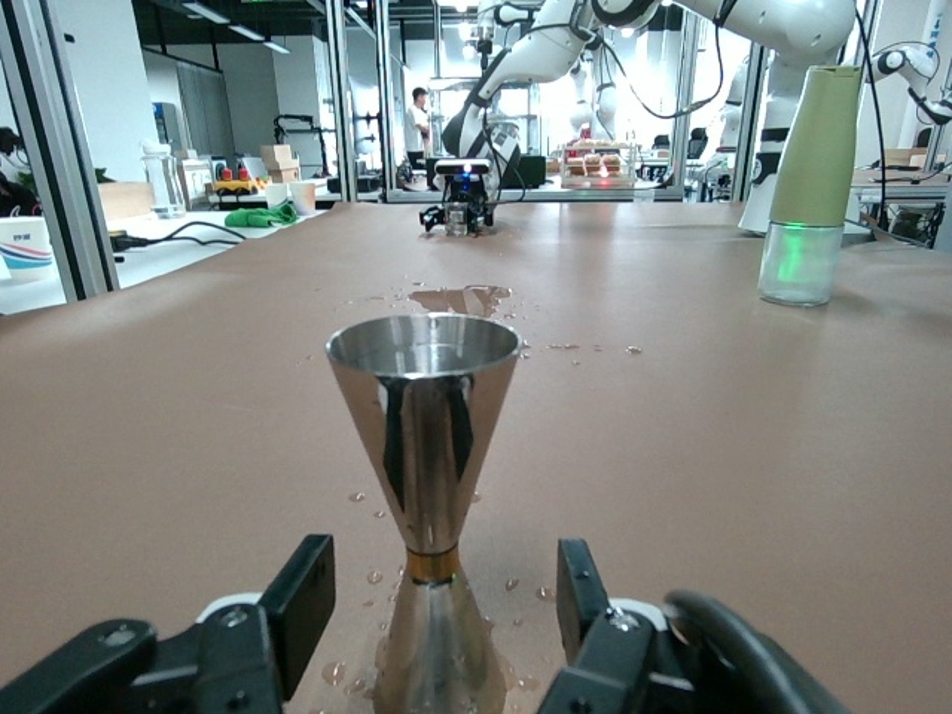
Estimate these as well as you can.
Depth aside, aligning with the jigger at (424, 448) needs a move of 2 millimetres left and 47 millimetres up.
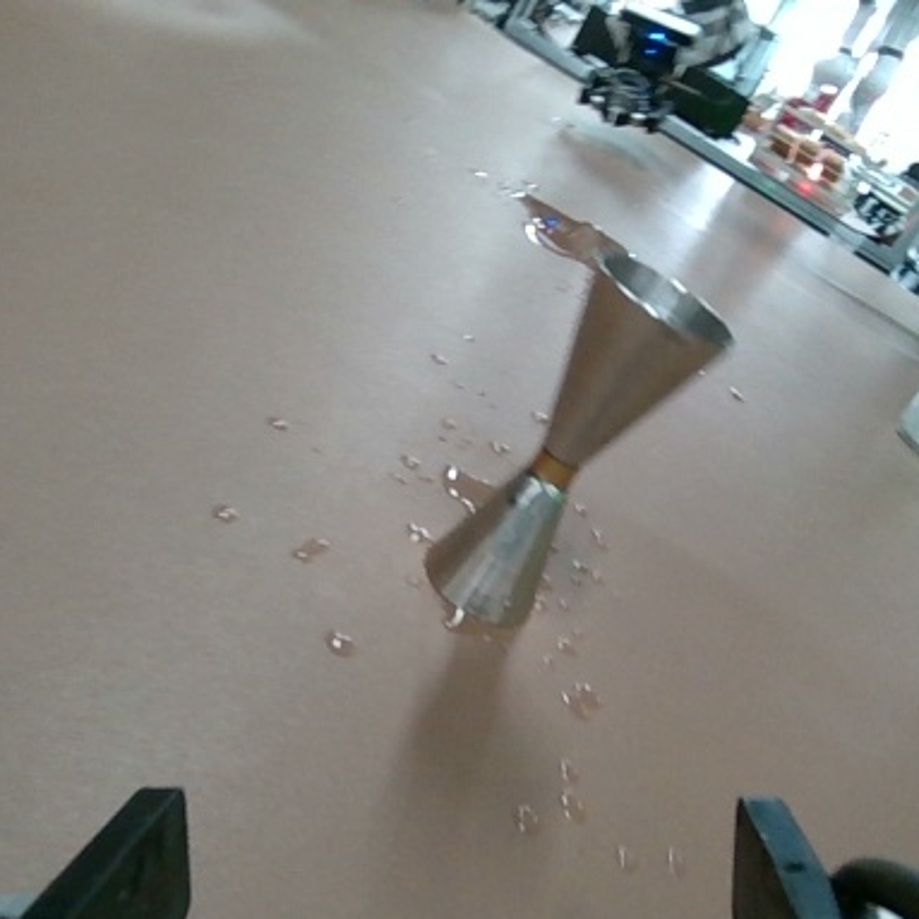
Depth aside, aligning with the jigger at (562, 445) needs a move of 23 millimetres right and 65 millimetres up.
